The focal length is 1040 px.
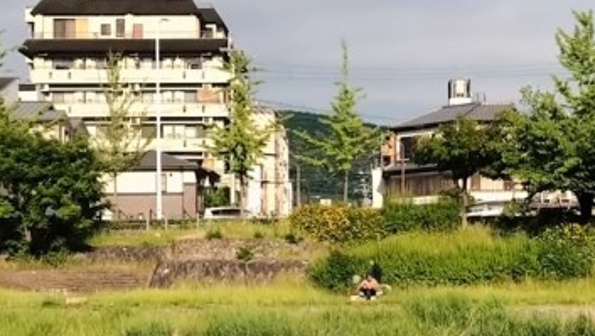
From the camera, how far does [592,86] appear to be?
48.1 meters

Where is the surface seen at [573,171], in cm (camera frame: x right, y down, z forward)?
(1246, 15, 4674)

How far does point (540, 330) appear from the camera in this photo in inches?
1115

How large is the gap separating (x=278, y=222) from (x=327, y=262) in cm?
958

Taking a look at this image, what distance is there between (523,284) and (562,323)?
13552mm

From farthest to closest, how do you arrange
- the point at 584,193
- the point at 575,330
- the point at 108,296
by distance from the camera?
the point at 584,193 > the point at 108,296 > the point at 575,330

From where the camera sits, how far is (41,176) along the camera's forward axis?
50150 mm

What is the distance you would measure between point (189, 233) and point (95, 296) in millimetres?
12019

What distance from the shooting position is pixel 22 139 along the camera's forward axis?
166 ft

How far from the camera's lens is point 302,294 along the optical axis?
131 ft

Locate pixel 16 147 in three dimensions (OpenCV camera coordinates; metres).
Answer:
(-13.50, -0.96, 50.22)

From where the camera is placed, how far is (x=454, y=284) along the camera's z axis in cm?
4292

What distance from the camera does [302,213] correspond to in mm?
50705

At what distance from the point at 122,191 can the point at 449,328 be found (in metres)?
47.6

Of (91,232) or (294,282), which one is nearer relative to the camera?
(294,282)

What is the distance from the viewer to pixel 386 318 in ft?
99.0

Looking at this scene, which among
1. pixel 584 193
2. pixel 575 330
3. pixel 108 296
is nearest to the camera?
pixel 575 330

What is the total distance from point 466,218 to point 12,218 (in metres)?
21.9

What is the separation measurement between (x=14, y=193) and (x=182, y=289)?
13338 mm

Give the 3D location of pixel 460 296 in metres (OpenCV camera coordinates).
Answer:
(4.87, 3.81, 30.81)

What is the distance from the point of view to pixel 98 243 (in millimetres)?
50900

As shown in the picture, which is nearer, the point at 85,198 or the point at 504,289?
the point at 504,289
